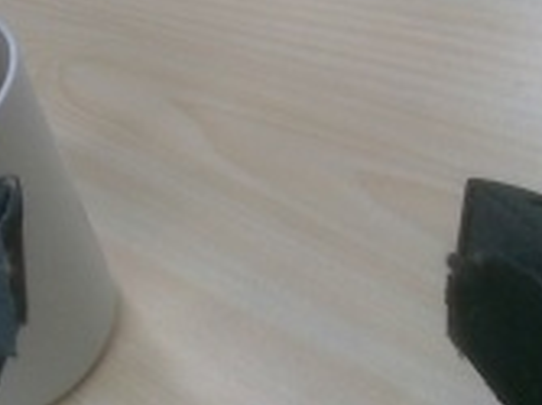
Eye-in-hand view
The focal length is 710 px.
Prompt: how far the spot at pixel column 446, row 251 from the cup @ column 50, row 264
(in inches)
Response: 4.6 inches

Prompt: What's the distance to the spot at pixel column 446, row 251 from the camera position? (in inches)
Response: 8.7 inches

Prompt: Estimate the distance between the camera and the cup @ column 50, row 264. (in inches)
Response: 7.1 inches

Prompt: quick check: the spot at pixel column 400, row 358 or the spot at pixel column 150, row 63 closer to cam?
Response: the spot at pixel column 400, row 358

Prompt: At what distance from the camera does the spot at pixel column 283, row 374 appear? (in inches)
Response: 7.8 inches

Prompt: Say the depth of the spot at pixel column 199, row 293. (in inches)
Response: 8.7 inches

